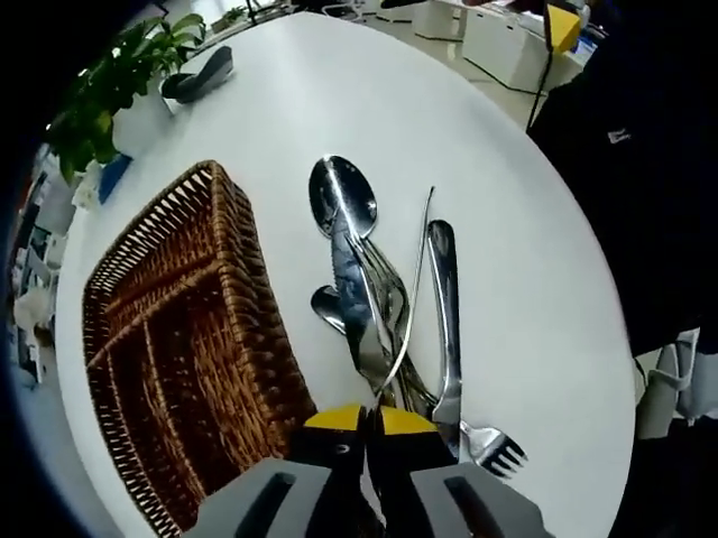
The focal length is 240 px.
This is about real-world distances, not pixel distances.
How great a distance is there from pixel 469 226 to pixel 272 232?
14.6 centimetres

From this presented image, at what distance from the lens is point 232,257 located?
112 mm

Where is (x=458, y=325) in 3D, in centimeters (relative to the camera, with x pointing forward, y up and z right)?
(14.0, -2.3, 5.4)

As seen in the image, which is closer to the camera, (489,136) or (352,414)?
(352,414)

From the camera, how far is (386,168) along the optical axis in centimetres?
17.2

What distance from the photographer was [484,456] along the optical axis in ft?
0.361

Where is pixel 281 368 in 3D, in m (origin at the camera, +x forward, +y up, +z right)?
(0.118, -0.043, -0.050)

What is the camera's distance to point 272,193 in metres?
0.172

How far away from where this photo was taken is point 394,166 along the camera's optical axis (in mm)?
172

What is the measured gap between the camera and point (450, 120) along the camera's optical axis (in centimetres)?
18.6

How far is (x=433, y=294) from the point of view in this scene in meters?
0.148

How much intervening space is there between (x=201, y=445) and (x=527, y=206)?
0.307 m

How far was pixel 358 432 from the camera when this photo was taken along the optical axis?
76 millimetres

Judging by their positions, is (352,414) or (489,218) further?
(489,218)

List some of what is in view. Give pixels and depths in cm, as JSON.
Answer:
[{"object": "large spoon", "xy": [342, 196], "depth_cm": 14.7}, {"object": "smaller spoon", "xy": [328, 306], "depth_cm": 14.6}, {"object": "basket", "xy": [180, 348], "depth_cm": 12.6}, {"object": "knife", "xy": [357, 303], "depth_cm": 14.0}, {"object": "fork", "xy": [484, 442], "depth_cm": 11.6}]

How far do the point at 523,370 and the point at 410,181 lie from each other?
16.3 centimetres

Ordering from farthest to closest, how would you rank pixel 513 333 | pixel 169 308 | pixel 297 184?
1. pixel 297 184
2. pixel 513 333
3. pixel 169 308

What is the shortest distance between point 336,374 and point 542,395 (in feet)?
0.490
